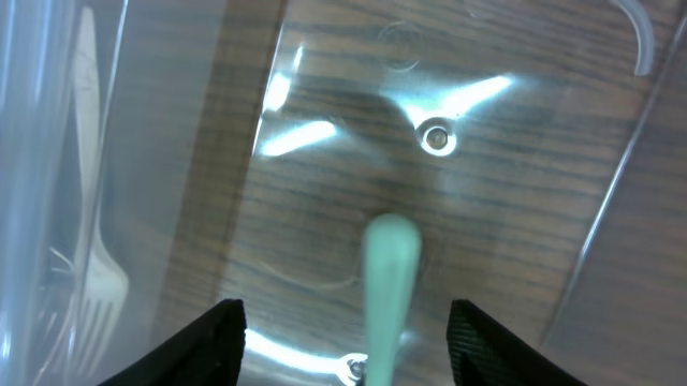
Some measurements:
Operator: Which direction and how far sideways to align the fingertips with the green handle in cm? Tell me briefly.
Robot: Looks like 2.3 cm to the right.
